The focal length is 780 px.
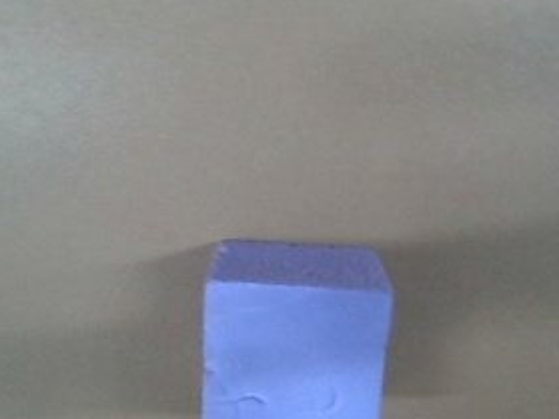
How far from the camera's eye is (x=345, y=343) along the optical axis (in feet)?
0.808

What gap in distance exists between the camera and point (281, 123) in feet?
0.950

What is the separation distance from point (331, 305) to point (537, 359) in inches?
4.28

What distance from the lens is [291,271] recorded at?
259 mm

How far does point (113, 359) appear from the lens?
0.309 m

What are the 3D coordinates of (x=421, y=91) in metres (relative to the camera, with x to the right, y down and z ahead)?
(0.052, -0.044, 0.286)

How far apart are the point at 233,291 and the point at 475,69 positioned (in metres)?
0.123

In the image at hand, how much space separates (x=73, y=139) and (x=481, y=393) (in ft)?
0.615

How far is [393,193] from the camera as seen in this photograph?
294 mm

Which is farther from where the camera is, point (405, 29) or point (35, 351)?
point (35, 351)

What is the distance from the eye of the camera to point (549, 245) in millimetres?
297

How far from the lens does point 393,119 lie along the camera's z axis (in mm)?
289

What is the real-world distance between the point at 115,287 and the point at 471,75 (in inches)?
6.20

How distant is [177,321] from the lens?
0.305 metres

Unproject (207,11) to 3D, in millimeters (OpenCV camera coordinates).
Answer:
(-26, -72, 282)

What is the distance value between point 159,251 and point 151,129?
0.047 metres

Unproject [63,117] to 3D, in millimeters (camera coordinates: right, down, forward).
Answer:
(-81, -35, 290)

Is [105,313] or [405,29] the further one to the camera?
[105,313]

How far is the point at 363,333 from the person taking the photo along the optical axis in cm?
24.6

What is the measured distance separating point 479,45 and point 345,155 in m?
0.063
